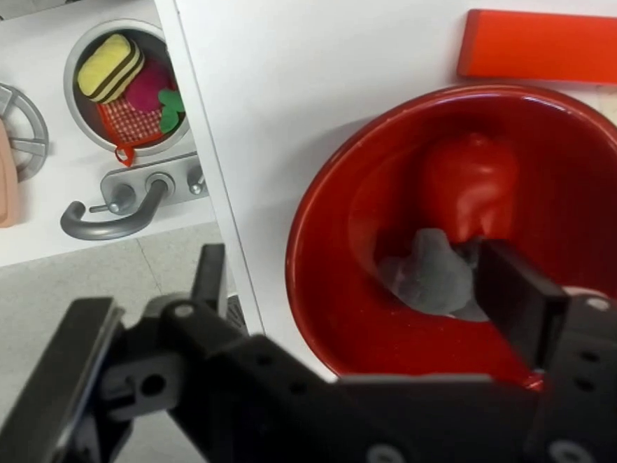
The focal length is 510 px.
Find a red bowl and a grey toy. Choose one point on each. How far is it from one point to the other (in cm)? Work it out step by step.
Red bowl: pixel (579, 190), depth ≈ 23.3 cm
Grey toy: pixel (434, 277), depth ≈ 23.9 cm
Offset across the image ≈ 7.5 cm
Depth offset = 23.9 − 23.3 = 0.6 cm
Distance = √(offset across the image² + depth offset²) = √(7.5² + 0.6²) = 7.5 cm
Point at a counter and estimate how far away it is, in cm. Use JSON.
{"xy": [264, 78], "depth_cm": 24.6}
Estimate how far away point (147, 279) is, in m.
1.192
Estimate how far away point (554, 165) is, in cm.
23.2
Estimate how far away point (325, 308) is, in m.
0.254
